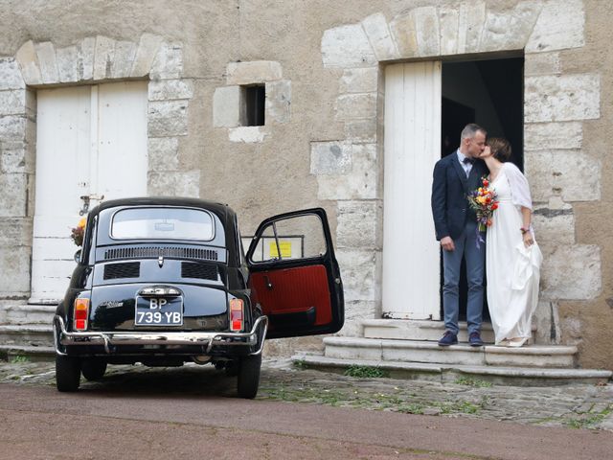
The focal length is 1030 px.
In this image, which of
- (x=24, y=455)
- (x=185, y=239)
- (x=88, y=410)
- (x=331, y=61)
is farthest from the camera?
(x=331, y=61)

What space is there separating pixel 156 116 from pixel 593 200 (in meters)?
4.65

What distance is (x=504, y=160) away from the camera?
30.5 ft

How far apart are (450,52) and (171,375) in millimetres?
3946

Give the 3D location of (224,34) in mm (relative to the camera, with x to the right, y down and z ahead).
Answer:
(-850, -2033, 10711)

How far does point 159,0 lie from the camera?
36.0 feet

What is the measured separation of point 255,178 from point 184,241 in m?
2.71

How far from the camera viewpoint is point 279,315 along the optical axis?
841cm

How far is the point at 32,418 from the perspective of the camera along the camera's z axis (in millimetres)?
6461

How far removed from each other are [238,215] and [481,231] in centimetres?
270

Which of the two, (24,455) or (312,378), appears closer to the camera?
(24,455)

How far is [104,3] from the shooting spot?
11219 millimetres

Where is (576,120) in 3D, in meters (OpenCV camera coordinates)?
(2.39, -0.97, 9.16)

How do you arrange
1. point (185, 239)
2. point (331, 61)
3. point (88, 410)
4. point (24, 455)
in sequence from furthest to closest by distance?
point (331, 61) > point (185, 239) > point (88, 410) > point (24, 455)

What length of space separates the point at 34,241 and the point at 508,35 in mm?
5705

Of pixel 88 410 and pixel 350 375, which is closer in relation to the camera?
pixel 88 410

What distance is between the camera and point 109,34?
440 inches

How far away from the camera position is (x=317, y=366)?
31.0 ft

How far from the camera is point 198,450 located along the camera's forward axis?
552 cm

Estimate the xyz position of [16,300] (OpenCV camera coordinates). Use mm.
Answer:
(-3238, 787, 11531)

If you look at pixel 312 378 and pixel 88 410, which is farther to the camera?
pixel 312 378

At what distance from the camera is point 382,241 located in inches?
400

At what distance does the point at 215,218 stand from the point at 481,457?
3.31m
